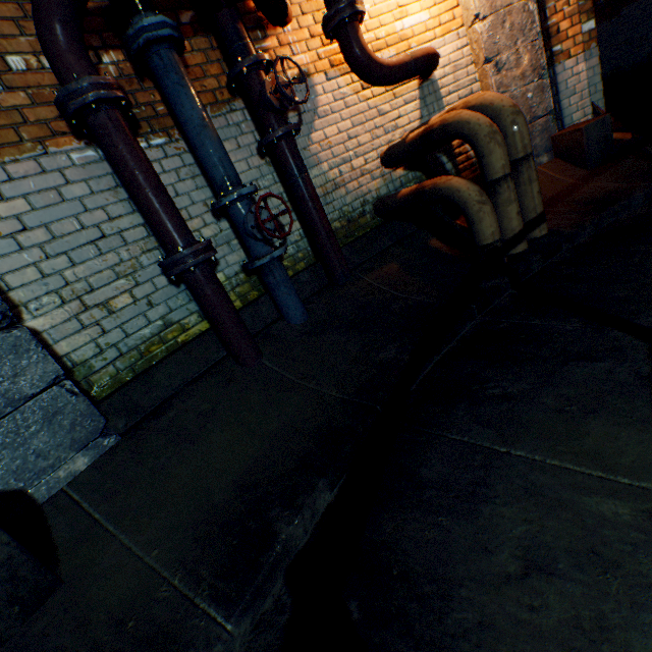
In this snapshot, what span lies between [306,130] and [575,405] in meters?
3.08

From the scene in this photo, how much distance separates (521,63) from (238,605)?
5.16 metres

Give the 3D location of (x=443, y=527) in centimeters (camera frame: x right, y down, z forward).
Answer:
(44, 75, 121)

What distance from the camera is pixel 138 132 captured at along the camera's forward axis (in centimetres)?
236

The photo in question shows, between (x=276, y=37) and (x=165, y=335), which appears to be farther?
(x=276, y=37)

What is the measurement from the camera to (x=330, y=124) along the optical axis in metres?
3.24

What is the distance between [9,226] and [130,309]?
0.77 m

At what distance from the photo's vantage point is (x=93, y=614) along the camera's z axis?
1.33m

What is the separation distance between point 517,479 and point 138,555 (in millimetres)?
1688

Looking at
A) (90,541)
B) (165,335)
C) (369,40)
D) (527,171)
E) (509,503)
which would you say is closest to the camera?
(509,503)

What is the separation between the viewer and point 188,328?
2.57 metres

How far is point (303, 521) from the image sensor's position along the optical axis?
1417 millimetres

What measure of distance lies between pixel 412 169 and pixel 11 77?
11.0 ft

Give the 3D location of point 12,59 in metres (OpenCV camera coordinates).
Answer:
(-1.86, -1.58, 1.93)

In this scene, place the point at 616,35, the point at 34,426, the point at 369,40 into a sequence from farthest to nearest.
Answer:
the point at 616,35 > the point at 369,40 > the point at 34,426

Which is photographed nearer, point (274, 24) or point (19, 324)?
point (19, 324)

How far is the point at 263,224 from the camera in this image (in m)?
2.34

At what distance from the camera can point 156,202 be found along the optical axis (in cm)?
206

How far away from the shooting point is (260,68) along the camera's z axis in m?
2.51

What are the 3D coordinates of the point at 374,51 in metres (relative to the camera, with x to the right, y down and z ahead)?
(0.49, -2.79, 3.31)

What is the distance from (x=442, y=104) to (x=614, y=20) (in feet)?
31.7

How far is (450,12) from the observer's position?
3.45 metres
